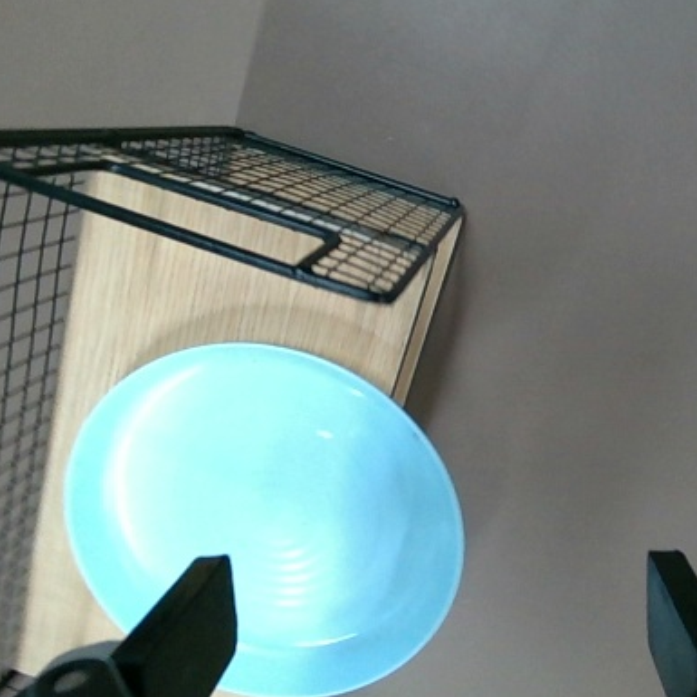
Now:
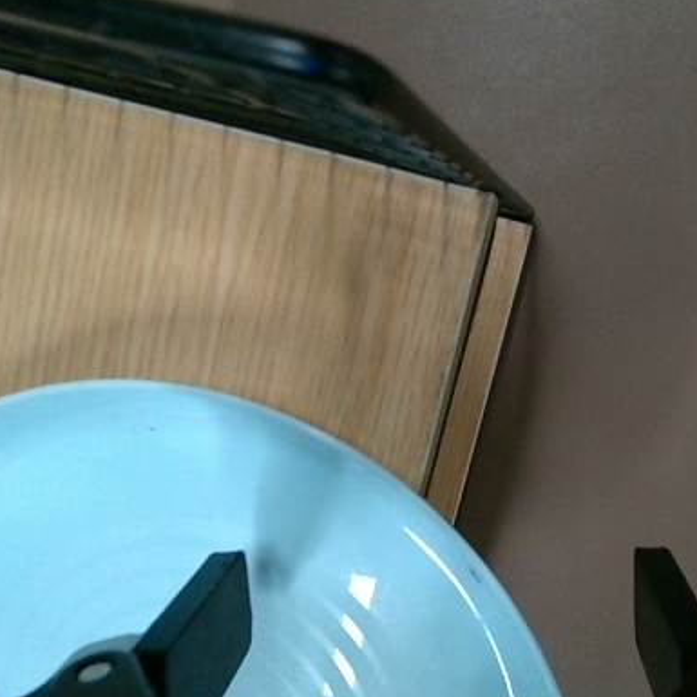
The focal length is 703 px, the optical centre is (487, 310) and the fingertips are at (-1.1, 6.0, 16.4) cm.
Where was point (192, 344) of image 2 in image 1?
[276, 320]
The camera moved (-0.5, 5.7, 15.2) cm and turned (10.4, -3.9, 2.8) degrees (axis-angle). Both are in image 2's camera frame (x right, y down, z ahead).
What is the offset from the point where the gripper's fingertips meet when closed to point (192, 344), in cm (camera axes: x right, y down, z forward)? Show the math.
In image 1: (276, 320)
Lens distortion: small
Corrected for the turn = (276, 320) rotated by (-10.4, 3.9, -2.8) degrees = (327, 457)
Parallax in x = 327 - 192 = 135 px
Pixels from centre = 327 - 487 = -160 px
Depth = (focal length · move right - pixels from centre · move ahead) / parallax = (703 · (-0.5) - (-160) · 15.2) / 135 = (-351.5 - (-2432)) / 135 = 2080.5 / 135 = 15.4 cm
Right of the camera = (x - centre x) · depth / focal length = (192 - 487) · 15.4 / 703 = -6.5 cm
Down from the camera = (y - centre y) · depth / focal length = (344 - 310) · 15.4 / 703 = 0.7 cm
Offset = (right, down, depth) - fingertips = (-6.5, 0.7, 15.4) - (-1.1, 6.0, 16.4) = (-5.4, -5.3, -1.0) cm
Between the fingers? no
